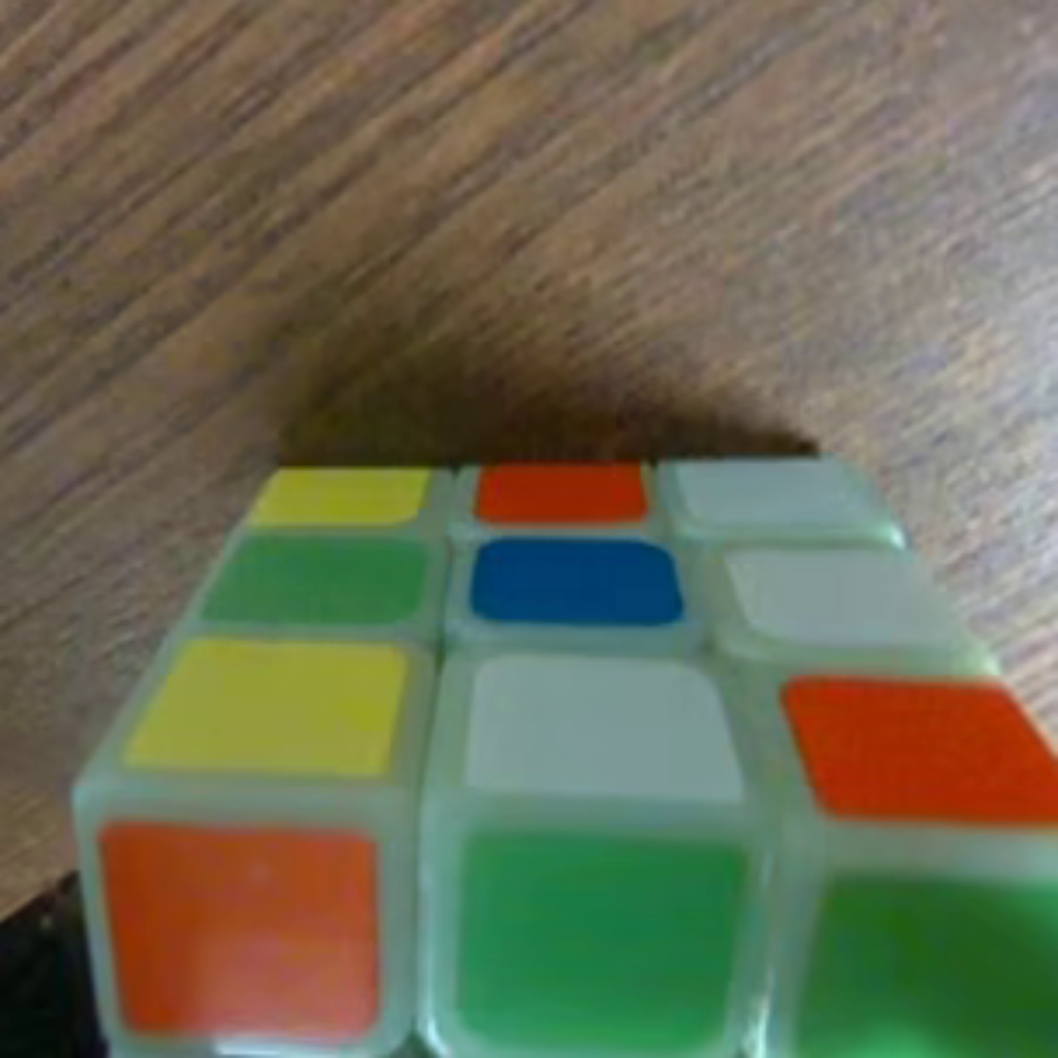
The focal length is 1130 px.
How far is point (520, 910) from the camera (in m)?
0.065
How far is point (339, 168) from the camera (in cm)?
10.0
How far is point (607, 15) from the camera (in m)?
0.095
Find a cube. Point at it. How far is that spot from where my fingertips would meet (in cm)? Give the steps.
Where the fingertips would meet: pixel (488, 933), depth ≈ 9.5 cm
Cube: pixel (596, 847), depth ≈ 6.3 cm
Ahead = object depth - fingertip depth = 6.3 - 9.5 = -3.2 cm
Right of the fingertips ≈ 0.6 cm
Down from the fingertips ≈ -1.6 cm
Total distance = √(ahead² + right² + down²) = √((-3.2)² + 0.6² + (-1.6)²) = 3.6 cm
